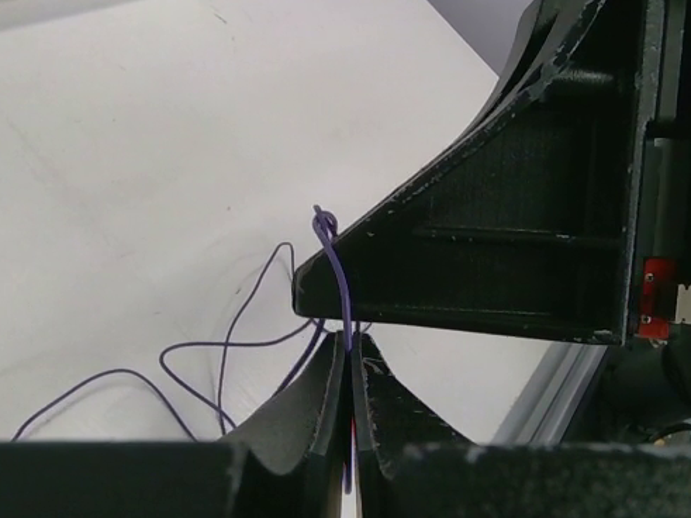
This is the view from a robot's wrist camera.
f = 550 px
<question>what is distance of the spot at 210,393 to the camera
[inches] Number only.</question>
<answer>13.2</answer>
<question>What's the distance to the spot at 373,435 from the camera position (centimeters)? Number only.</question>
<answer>7.9</answer>
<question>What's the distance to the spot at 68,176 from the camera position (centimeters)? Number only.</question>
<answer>36.5</answer>
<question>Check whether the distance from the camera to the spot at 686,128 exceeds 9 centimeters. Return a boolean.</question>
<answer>true</answer>
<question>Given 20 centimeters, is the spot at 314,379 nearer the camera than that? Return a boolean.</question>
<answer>true</answer>
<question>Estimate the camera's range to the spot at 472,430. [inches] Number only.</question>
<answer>16.2</answer>
